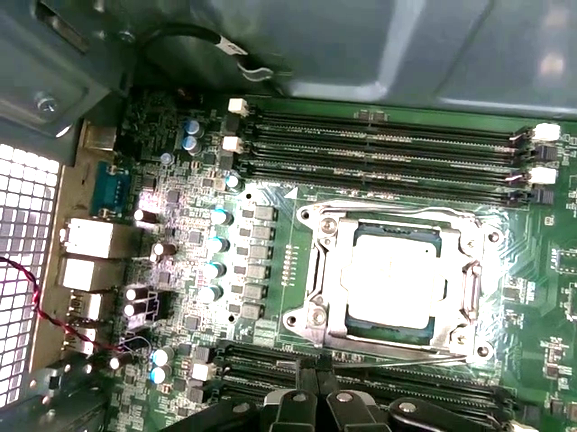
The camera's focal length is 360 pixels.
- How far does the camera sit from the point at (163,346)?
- 0.192 metres.
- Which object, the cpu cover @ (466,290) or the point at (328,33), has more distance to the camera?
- The cpu cover @ (466,290).
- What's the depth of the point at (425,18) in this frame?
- 0.121 metres.
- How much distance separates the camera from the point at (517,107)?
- 0.174 metres.
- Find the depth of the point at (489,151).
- 0.177 metres.
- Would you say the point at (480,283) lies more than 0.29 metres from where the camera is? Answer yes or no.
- No.
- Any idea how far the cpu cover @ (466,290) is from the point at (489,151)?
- 0.070 metres.
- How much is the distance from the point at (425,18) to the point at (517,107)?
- 0.085 metres.
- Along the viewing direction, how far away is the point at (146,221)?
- 0.194 metres.
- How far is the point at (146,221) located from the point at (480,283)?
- 0.174 metres.
